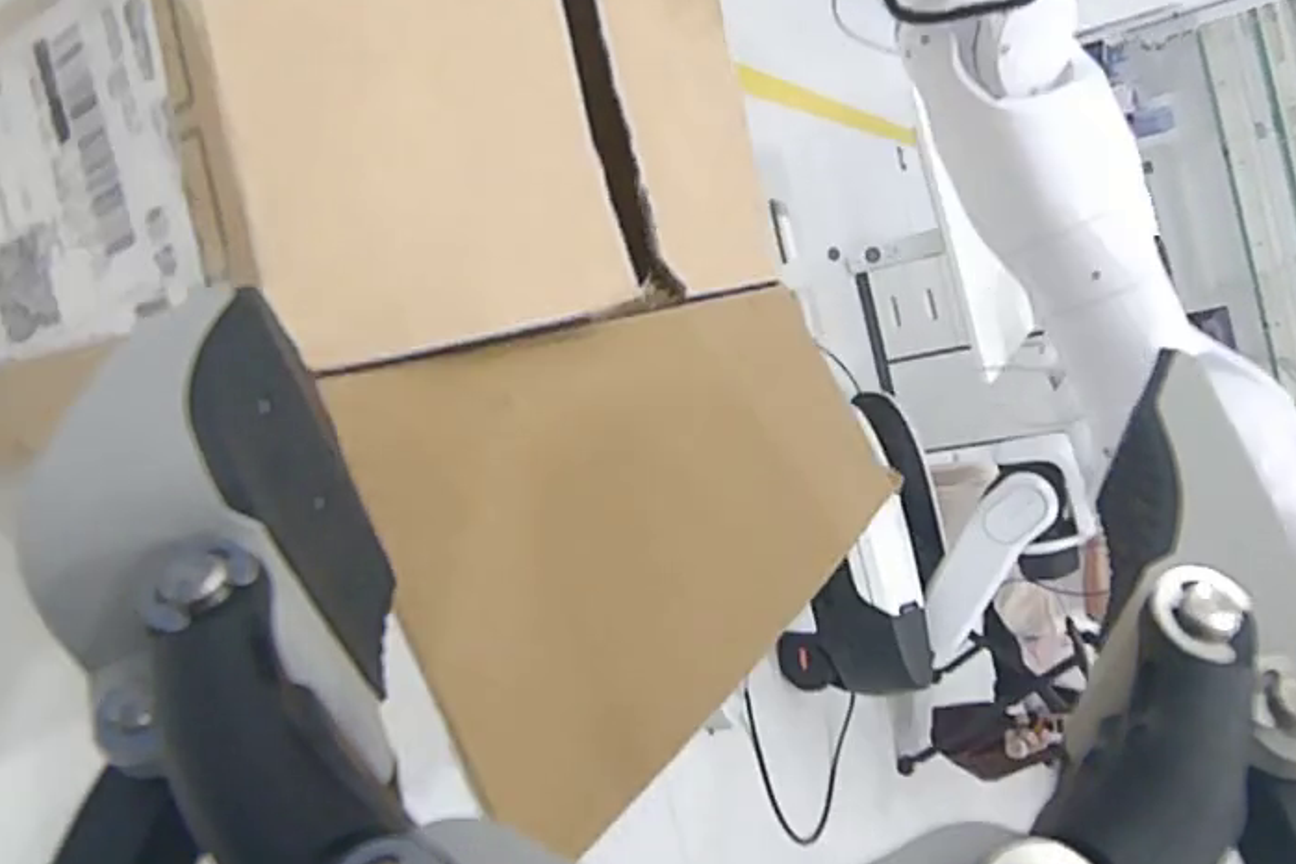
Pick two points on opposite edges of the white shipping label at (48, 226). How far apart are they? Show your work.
Actual size ≈ 7.7 cm
Opposite edges: (13, 36), (70, 346)
Size in pixels = sqrt((70 - 13)^2 + (346 - 36)^2) = 315 px
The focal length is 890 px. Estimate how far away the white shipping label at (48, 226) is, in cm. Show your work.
Depth = focal length * actual size / size in pixels = 890 * 7.7 / 315 = 21.8 cm
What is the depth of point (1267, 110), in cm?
598.7
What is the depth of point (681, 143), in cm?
40.0
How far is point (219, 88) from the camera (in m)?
0.18
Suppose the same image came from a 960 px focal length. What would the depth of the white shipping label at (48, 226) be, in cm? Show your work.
Depth = focal length * actual size / size in pixels = 960 * 7.7 / 315 = 23.5 cm
